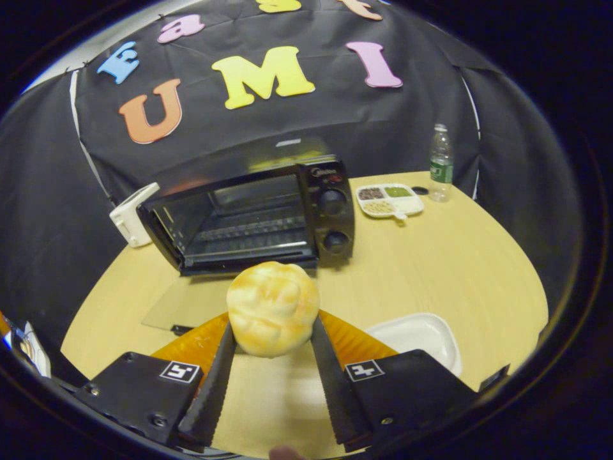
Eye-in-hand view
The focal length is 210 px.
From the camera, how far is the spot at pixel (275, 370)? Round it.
approx. 0.21 meters

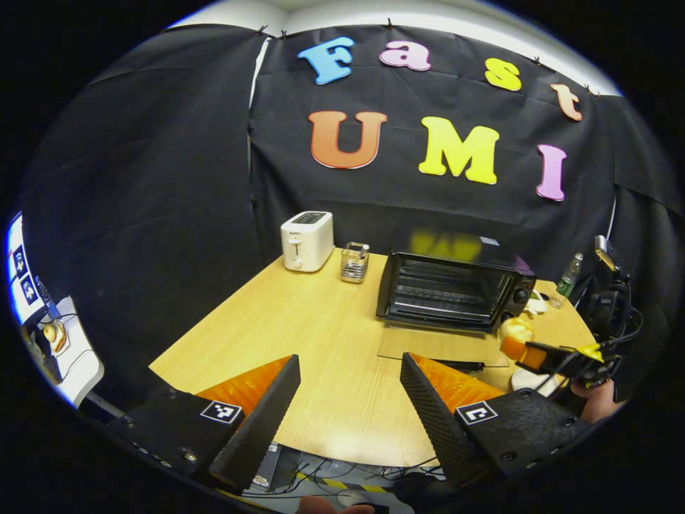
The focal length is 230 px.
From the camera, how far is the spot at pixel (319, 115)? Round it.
approx. 0.75 meters

